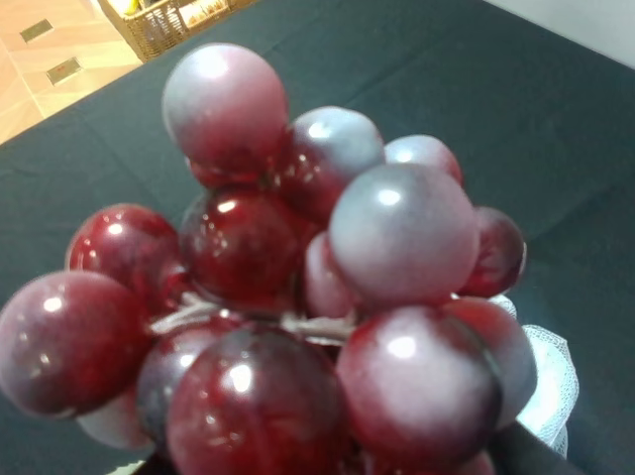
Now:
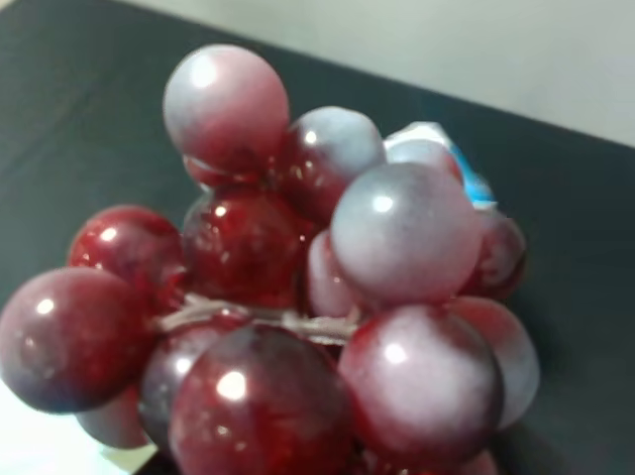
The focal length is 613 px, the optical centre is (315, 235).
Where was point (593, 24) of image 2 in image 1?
out of view
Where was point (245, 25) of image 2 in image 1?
[545, 15]
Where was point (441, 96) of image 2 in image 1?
out of view
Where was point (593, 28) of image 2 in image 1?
out of view
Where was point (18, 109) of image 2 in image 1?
[304, 60]
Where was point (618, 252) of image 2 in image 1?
out of view
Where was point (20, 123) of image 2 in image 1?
[304, 74]
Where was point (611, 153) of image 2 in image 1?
out of view
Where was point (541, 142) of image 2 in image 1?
out of view
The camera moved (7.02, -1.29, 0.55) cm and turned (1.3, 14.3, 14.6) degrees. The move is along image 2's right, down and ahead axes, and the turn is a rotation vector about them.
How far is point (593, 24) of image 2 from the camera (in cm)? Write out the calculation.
Same point in image 1: out of view, so can't triangulate
Depth ≈ 39.8 cm
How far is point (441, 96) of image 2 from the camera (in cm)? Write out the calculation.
Same point in image 1: out of view, so can't triangulate
Depth ≈ 47.9 cm
